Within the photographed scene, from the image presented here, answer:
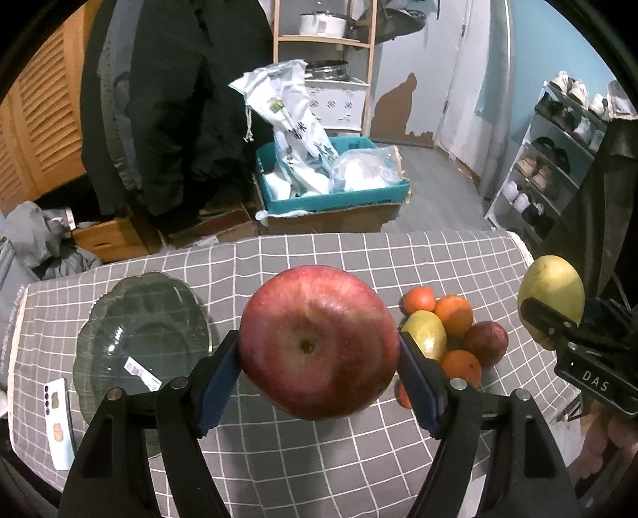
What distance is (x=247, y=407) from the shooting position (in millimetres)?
221

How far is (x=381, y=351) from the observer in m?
0.09

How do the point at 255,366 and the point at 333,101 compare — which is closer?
the point at 255,366

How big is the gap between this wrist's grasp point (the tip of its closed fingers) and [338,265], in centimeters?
24.2

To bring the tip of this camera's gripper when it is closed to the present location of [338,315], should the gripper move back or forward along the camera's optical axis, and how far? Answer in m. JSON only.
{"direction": "back", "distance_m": 0.042}

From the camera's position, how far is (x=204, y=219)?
0.78 m

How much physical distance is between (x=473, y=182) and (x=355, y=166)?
136.8cm

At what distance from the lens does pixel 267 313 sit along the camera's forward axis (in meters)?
0.09

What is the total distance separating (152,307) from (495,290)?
1.871 ft

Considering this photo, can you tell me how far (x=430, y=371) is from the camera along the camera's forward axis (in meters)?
0.08

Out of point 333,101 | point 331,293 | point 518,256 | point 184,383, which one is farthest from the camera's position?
point 333,101

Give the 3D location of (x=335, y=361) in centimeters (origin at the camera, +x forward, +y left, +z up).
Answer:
(8.5, -0.7, -3.4)

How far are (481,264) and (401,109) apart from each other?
1.50 meters

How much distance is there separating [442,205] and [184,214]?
1.21 meters

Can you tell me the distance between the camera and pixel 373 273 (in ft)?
1.21

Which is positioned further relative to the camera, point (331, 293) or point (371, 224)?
point (371, 224)

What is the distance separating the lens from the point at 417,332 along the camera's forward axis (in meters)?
0.26

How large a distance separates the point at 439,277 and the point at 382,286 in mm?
111

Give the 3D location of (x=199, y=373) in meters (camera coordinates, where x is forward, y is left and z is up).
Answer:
(0.075, 0.042, -0.038)

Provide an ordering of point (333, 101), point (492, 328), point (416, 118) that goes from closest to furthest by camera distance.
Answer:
point (492, 328)
point (333, 101)
point (416, 118)

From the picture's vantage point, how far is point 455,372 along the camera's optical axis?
23.6 centimetres

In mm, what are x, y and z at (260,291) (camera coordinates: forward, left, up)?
(100, 23, -10)

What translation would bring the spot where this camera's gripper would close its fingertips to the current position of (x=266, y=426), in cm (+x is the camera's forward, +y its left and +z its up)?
(8.2, 5.3, -12.9)

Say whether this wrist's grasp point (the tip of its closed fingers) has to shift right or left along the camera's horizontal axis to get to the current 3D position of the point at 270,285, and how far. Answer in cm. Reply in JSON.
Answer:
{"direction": "left", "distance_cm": 1.9}

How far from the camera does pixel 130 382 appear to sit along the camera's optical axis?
23.4cm

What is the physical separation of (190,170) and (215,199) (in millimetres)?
280

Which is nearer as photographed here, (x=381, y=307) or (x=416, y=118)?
(x=381, y=307)
